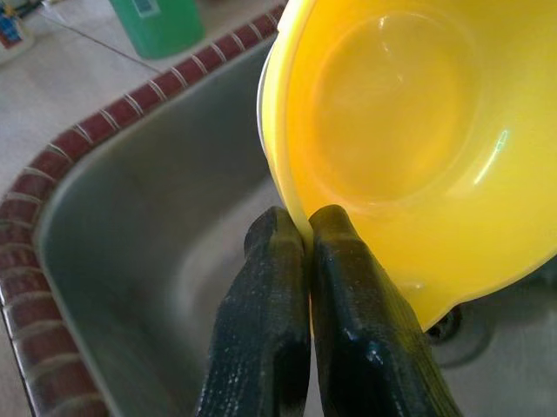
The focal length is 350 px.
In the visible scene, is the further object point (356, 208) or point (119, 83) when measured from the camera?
point (119, 83)

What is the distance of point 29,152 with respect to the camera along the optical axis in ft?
0.682

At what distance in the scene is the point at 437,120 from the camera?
144 millimetres

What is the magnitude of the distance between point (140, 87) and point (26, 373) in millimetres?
179

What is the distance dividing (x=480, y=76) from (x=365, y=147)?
5.5 centimetres

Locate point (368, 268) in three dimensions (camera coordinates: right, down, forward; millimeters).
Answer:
(17, 12, 67)

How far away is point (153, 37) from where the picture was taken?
0.249m

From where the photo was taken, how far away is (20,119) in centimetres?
24.1

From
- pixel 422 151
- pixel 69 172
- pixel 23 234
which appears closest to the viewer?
pixel 422 151

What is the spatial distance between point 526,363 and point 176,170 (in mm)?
271

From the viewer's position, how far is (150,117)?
0.240 m

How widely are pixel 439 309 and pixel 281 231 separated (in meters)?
0.080

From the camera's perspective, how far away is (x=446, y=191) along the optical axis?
151 millimetres

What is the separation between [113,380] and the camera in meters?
0.140

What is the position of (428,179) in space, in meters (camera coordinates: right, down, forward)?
(0.065, -0.010, 0.151)

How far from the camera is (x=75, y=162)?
21.7 cm

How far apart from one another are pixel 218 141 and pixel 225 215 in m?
0.075

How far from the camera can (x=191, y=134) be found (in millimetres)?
267

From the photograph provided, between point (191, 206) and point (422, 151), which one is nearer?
point (422, 151)

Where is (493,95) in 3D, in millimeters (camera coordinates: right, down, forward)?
(88, -44, 142)

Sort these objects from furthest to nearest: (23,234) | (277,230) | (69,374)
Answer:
(23,234)
(69,374)
(277,230)

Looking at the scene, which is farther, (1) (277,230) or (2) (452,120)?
(2) (452,120)
